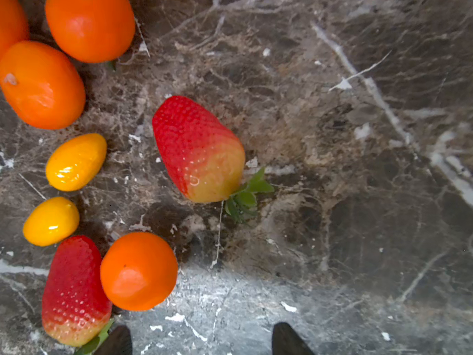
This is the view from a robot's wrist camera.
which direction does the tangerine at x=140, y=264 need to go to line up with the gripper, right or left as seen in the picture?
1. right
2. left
1

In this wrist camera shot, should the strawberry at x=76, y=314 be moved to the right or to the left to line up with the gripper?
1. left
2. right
2

